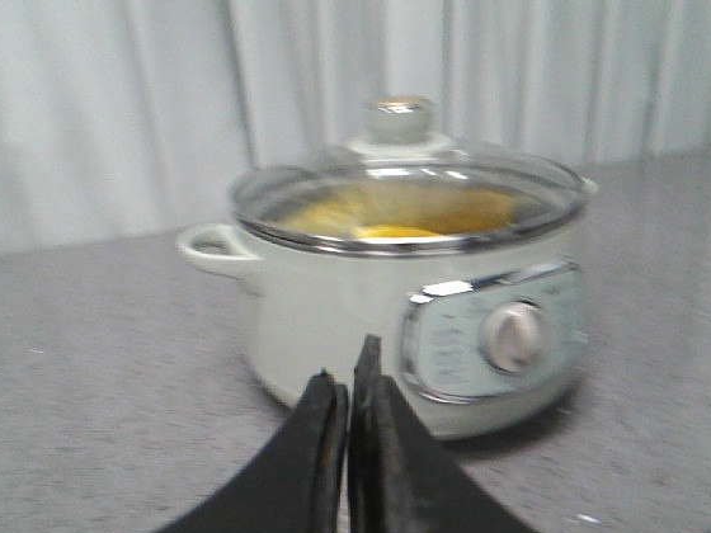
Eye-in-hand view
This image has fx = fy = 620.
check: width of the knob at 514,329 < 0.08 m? yep
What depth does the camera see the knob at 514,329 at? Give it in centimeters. 33.4 cm or so.
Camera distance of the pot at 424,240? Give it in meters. That's 0.325 m.
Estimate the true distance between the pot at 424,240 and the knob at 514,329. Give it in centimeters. The distance is about 6.9 cm.
